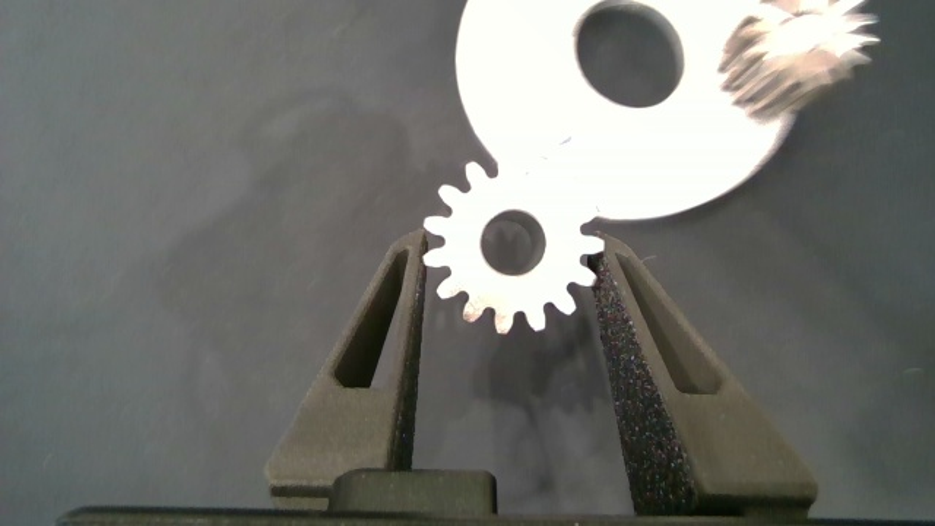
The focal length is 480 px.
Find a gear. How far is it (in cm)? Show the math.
Location: (541, 197)
Edges: (495, 328), (525, 173)
Size in the image = sqrt((525 - 495)**2 + (328 - 173)**2) = 158 px
True size ~ 3.6 cm
Depth = focal length * true size / size in the image = 480 * 3.6 / 158 = 10.9 cm
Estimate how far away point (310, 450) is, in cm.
6.7
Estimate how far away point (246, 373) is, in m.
0.194
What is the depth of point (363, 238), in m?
0.200
